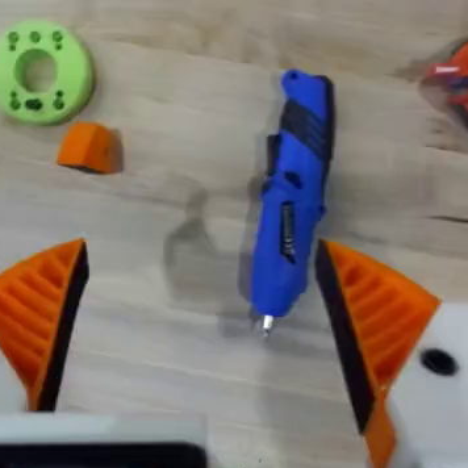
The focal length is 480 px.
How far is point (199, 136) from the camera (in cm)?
42.5
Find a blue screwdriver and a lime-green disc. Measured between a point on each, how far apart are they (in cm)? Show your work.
Blue screwdriver: pixel (301, 145), depth: about 38.5 cm
Lime-green disc: pixel (38, 37), depth: about 41.4 cm
Gap across the image: about 24.2 cm
Depth gap = 41.4 - 38.5 = 2.9 cm
Total distance = sqrt(gap across the image^2 + depth gap^2) = sqrt(24.2^2 + 2.9^2) = 24.4 cm
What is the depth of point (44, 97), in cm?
40.8
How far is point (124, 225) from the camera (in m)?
0.43
